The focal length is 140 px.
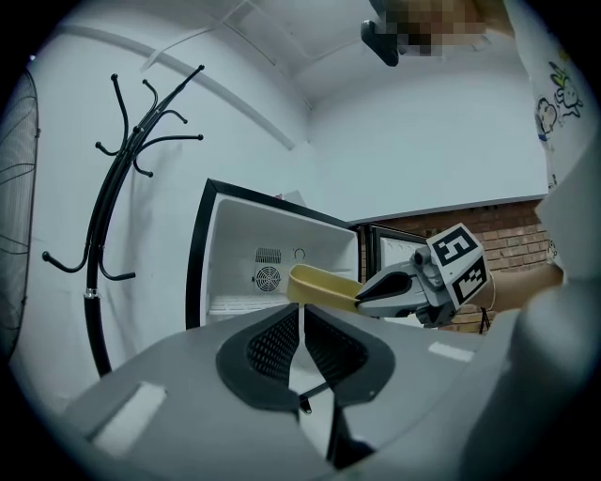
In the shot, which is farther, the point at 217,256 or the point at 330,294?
the point at 217,256

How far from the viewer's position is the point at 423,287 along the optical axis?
0.154 meters

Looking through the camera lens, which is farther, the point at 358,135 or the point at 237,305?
the point at 358,135

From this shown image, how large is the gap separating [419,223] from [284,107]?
4.856ft

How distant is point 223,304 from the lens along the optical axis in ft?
0.825

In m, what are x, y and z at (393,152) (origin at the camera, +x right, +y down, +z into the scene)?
(0.624, -0.581, 0.782)

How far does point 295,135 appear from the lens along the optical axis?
1.138 m

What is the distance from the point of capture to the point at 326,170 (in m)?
1.103

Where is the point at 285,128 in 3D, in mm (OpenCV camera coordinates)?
(-147, -939, 1031)

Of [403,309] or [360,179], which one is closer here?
[403,309]

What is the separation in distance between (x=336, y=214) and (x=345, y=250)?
1.946ft

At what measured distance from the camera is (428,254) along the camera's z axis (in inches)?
6.48

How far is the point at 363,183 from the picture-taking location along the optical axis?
2.932 ft

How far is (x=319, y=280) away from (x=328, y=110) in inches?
71.57

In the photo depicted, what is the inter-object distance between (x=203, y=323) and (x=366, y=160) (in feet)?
3.875

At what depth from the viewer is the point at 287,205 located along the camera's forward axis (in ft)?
0.921

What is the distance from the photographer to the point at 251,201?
0.238m

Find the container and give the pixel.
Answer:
(324, 287)
